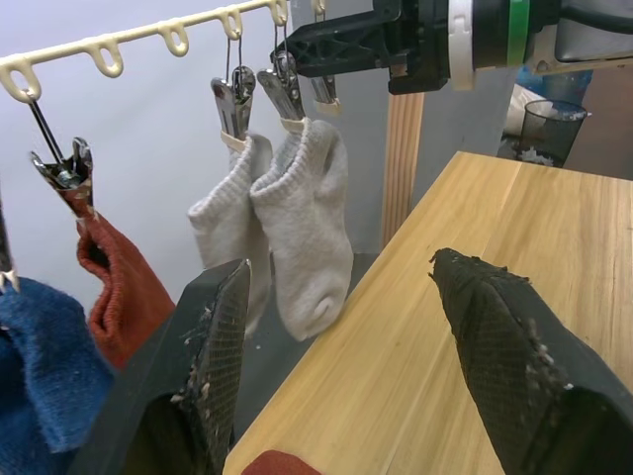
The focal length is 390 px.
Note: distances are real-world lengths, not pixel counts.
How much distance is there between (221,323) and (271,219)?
19.0cm

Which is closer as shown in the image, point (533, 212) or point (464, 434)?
point (464, 434)

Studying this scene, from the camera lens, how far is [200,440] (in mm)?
61

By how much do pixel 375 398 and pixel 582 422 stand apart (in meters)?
0.278

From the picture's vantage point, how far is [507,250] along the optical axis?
43.8cm

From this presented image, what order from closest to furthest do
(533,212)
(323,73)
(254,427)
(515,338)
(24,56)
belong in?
(515,338), (24,56), (323,73), (254,427), (533,212)

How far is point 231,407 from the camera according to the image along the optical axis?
0.252 ft

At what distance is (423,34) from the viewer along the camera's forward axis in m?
0.188

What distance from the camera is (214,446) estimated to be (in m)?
0.065

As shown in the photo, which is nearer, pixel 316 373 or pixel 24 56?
pixel 24 56

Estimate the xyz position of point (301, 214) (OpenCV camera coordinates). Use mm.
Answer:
(-10, -13, 263)

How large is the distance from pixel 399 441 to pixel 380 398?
3.6cm

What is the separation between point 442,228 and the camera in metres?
0.476

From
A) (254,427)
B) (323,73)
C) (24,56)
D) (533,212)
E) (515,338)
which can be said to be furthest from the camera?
(533,212)

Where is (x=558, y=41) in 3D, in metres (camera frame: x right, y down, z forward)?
(0.116, -0.092, 0.183)

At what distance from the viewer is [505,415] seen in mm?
70

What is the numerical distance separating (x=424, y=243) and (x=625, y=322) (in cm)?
20.2

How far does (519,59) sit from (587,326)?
28.3 cm

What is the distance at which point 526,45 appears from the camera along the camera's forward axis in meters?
0.186

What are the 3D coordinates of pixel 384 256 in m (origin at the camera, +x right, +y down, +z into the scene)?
(0.079, 0.026, 0.446)

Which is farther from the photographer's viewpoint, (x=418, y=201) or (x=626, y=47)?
(x=418, y=201)

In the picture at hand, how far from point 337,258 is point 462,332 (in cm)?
23.3

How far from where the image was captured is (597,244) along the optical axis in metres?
0.428
